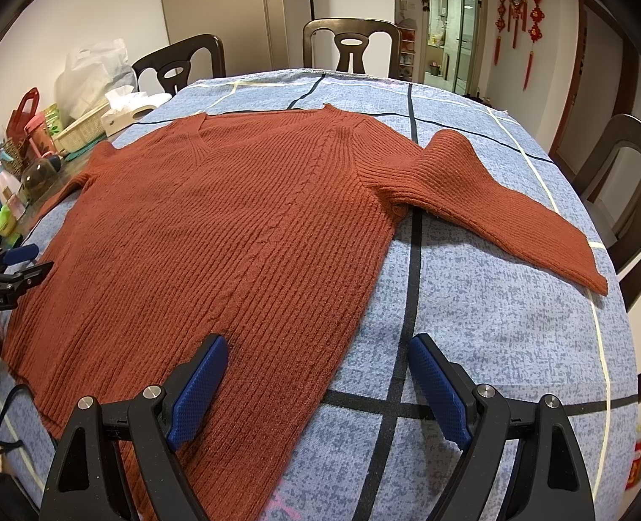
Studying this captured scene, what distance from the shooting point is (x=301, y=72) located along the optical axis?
40.6 centimetres

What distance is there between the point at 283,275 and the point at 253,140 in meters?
0.175

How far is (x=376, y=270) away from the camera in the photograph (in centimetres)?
13.4

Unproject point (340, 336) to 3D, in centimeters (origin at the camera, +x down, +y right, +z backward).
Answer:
(3.4, 0.9, -11.2)

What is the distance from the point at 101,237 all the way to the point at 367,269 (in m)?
0.209

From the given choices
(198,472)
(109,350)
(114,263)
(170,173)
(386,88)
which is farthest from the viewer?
(386,88)

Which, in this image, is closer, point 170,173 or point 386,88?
point 170,173

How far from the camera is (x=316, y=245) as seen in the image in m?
0.144

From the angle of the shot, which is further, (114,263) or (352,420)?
(114,263)

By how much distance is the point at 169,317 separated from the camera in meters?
0.118

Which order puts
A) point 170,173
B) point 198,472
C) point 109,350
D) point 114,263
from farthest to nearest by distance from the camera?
point 170,173
point 114,263
point 109,350
point 198,472

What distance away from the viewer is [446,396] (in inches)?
2.82

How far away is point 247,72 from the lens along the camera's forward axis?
0.906 meters

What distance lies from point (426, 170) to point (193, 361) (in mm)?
172

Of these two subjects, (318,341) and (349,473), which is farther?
(318,341)

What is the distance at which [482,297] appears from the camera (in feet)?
0.410

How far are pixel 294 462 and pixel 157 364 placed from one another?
78mm

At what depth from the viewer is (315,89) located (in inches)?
14.49

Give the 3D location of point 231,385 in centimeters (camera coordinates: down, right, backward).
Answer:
(5.3, -3.8, -9.8)

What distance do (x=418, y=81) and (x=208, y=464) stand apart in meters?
3.556

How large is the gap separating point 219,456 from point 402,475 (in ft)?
0.246

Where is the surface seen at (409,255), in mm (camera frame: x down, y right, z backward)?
(-3, 52, -146)

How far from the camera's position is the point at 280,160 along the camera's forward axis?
210mm
